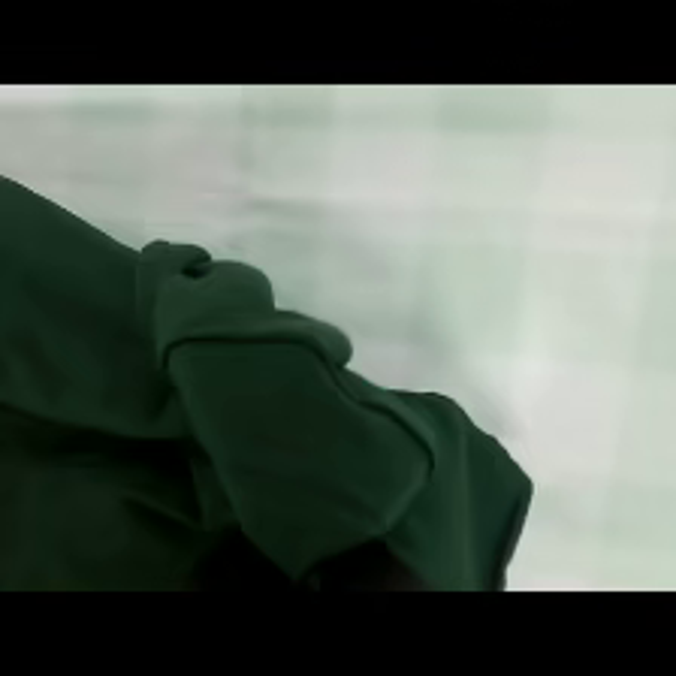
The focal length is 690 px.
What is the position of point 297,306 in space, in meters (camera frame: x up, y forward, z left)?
(0.028, 0.280, -0.002)

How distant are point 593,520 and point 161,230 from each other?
205 mm

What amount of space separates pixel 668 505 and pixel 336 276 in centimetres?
14.7

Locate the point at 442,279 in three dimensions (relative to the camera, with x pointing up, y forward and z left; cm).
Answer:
(3.6, 26.1, -5.6)

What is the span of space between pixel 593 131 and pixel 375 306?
0.096 metres

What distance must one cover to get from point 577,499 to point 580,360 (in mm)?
52

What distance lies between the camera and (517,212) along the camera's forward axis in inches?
9.80

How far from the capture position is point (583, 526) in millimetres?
258

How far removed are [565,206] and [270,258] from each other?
0.112m

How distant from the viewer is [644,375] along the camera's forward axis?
244mm

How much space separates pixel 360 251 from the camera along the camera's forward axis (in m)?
0.269

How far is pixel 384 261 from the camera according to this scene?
0.874 feet

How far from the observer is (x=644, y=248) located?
0.238 m

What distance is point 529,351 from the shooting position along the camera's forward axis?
0.255m

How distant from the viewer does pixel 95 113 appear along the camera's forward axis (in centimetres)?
28.9

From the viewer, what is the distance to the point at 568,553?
26.1 cm

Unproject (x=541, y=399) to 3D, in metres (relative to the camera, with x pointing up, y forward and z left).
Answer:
(-0.009, 0.256, -0.092)

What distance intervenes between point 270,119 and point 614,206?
130 millimetres
